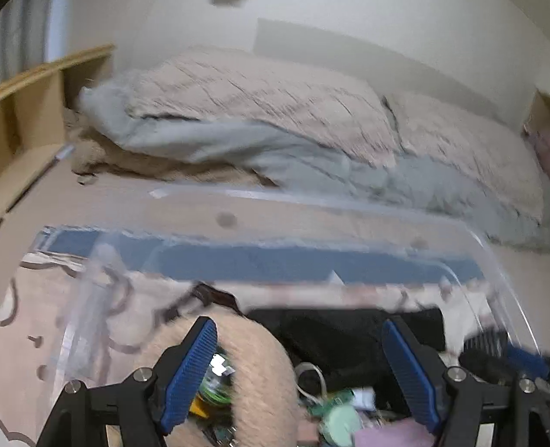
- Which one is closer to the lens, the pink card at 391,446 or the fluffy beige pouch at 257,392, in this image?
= fluffy beige pouch
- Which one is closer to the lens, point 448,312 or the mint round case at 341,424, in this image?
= mint round case at 341,424
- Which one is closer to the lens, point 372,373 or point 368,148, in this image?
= point 372,373
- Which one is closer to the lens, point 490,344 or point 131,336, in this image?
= point 490,344
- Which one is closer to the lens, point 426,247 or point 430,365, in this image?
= point 430,365
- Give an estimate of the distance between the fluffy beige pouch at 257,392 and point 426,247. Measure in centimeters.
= 23.3
